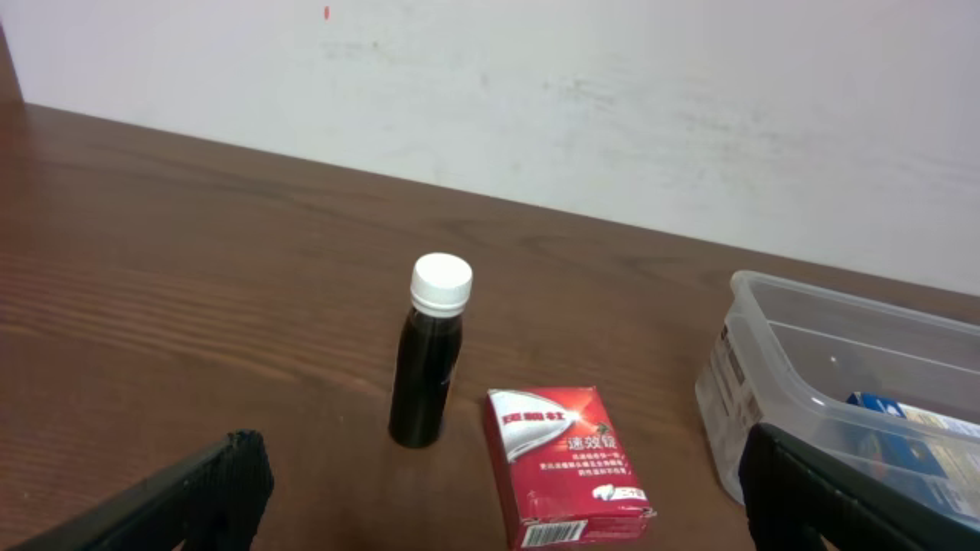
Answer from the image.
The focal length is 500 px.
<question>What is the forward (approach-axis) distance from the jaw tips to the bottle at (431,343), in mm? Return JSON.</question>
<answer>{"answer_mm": 139}</answer>
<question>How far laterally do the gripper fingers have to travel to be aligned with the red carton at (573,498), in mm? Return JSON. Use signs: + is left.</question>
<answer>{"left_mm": -40}</answer>
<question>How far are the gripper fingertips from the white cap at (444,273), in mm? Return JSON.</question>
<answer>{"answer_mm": 149}</answer>
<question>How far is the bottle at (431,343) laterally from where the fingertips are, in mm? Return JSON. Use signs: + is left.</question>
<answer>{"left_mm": 31}</answer>
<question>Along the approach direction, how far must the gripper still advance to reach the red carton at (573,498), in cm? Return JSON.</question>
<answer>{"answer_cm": 10.0}</answer>
